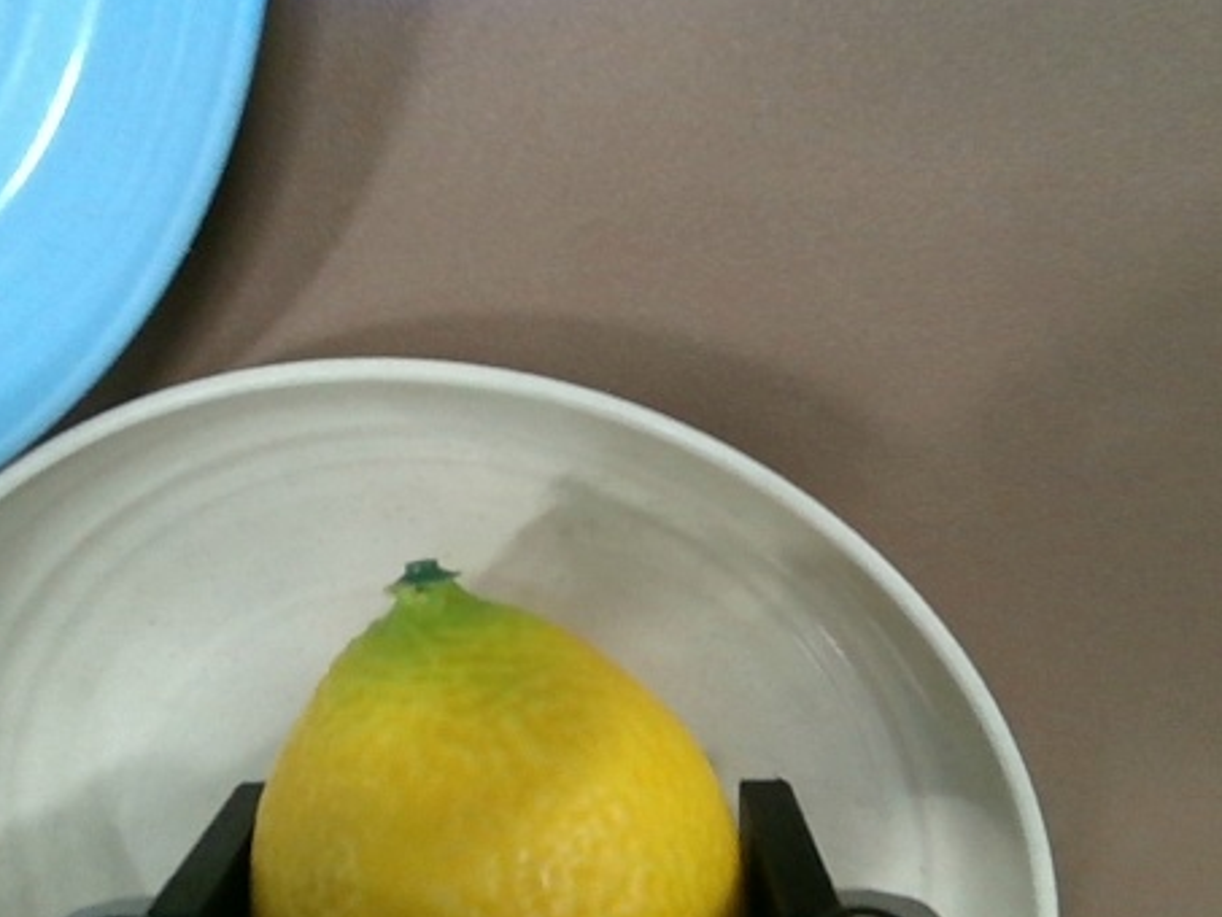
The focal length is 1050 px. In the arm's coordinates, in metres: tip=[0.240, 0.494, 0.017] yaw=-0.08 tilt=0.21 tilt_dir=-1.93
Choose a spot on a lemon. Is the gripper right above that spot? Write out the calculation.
Lemon: pixel (503, 891)
Going straight down, the gripper lands at: (527, 740)
Error right in the picture ~ 0.005 m (measured parallel to the ground, though from here the point appears left of the landing spot)
Error up in the picture ~ 0.027 m (measured parallel to the ground, though from here the point appears below the landing spot)
Picture right, in the arm's axes = (cos(yaw), sin(yaw)) = (cos(-0.08), sin(-0.08)) = (0.997, -0.080)
Picture up, in the arm's axes = (-sin(yaw), cos(yaw)) = (0.080, 0.997)
Move = error right * picture right + error up * picture up = 0.005 * (0.997, -0.080) + 0.027 * (0.080, 0.997) = (0.007, 0.027) m
Goal = tip + move = (0.240, 0.494) + (0.007, 0.027) = (0.247, 0.521) m
Distance to move = sqrt(0.007**2 + 0.027**2) = 0.028 m
Lined up (within 0.02 m)? 0.028 >= 0.02, so no
